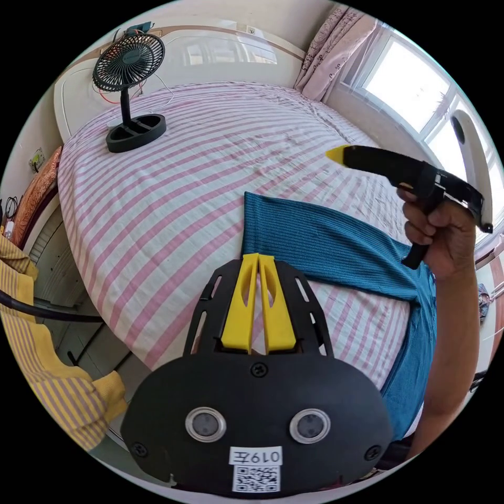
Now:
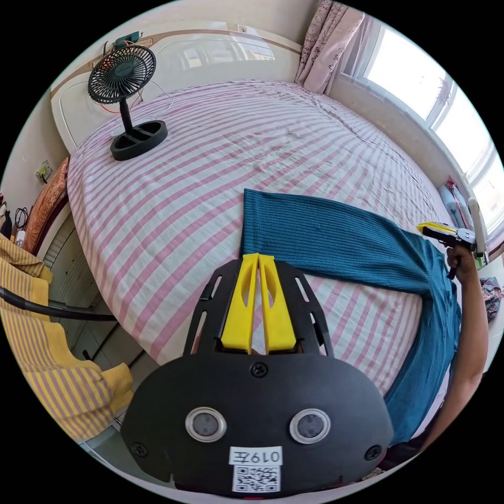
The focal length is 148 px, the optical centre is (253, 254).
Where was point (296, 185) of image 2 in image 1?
[296, 191]
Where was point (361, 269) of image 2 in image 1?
[355, 275]
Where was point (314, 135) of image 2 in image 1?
[312, 142]
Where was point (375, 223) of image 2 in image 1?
[367, 233]
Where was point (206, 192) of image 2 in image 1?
[206, 192]
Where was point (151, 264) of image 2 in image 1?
[148, 266]
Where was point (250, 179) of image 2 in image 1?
[250, 182]
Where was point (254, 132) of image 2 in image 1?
[255, 135]
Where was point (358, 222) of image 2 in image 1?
[352, 231]
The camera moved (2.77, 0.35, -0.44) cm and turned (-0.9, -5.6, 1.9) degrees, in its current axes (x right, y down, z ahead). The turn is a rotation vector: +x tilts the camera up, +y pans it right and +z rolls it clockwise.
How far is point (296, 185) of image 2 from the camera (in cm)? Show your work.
In image 1: (296, 191)
Lens distortion: too large to triangulate
Depth ~ 33.3 cm
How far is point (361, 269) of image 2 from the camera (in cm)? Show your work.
In image 1: (355, 275)
Lens distortion: too large to triangulate
Depth ~ 28.0 cm
